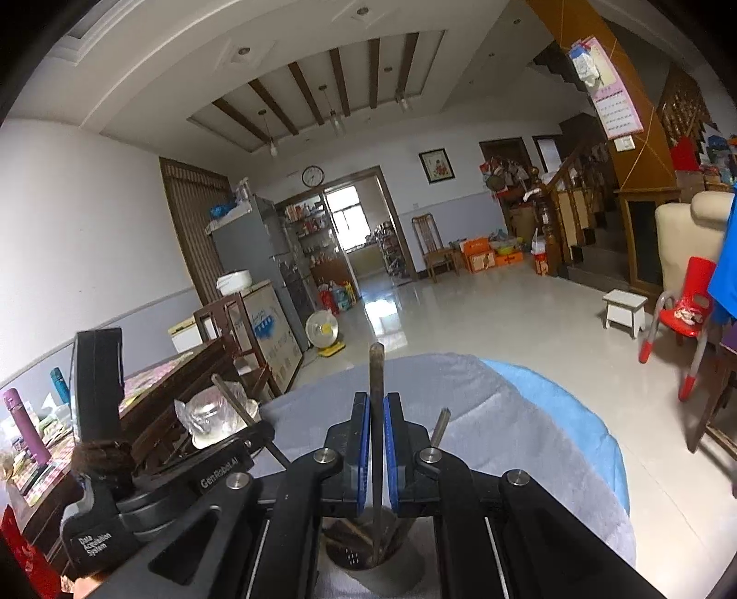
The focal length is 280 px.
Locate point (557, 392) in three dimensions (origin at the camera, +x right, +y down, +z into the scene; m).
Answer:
(0.320, 0.117, 0.407)

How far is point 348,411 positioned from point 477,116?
5243 millimetres

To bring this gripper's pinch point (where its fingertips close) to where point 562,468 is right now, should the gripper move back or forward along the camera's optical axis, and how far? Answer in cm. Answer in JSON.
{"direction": "forward", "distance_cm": 13.9}

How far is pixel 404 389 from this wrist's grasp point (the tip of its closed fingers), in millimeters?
505

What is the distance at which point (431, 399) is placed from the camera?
550mm

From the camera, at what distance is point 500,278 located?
10.670ft

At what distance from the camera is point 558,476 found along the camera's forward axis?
0.26 metres

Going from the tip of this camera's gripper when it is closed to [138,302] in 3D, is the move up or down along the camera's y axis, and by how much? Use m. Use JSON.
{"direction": "up", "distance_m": 0.192}

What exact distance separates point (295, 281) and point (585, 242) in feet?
11.12

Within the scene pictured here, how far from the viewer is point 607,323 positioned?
4.603 ft

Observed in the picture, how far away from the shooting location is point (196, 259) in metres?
2.34

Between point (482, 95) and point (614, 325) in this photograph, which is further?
point (482, 95)

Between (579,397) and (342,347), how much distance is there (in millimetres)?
2189

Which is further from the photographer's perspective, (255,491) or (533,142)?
(533,142)

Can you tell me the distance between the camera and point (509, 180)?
13.403 feet

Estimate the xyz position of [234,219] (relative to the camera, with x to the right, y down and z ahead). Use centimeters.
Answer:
(-146.6, -111.7, 260.1)

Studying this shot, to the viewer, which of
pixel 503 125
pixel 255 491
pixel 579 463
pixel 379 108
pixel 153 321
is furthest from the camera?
pixel 503 125

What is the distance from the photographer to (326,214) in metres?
4.37

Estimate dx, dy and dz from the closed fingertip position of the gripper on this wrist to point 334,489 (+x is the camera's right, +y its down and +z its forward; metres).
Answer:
(-0.012, 0.010, -0.059)

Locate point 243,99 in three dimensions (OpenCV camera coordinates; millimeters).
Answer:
(-1276, -2238, 1920)

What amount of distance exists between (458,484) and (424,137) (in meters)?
5.01

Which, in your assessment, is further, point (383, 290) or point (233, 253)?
point (383, 290)

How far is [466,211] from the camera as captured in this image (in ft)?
13.91

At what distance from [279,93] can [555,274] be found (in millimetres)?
3580

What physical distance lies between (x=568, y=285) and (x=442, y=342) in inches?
57.73

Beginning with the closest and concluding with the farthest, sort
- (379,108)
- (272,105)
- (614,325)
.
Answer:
(614,325) → (272,105) → (379,108)

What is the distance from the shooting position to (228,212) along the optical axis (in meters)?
2.58
